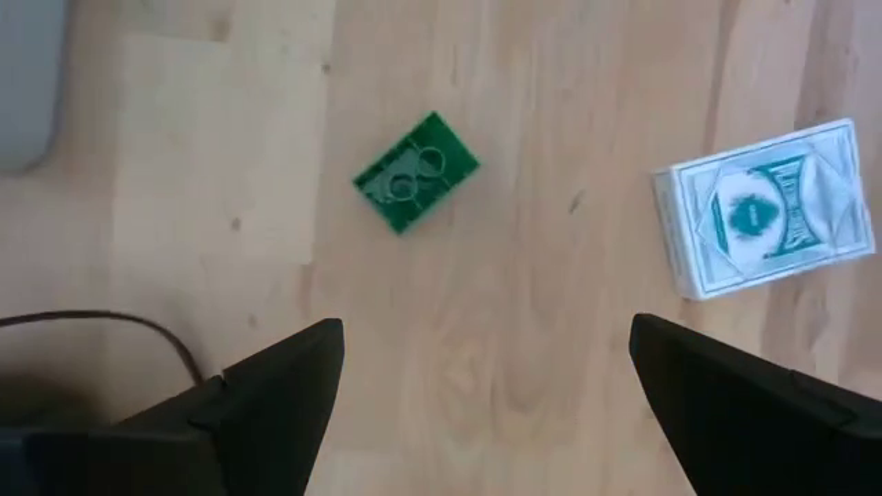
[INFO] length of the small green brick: 4.7 cm
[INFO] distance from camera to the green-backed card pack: 20.7 cm
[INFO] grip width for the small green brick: 3.1 cm
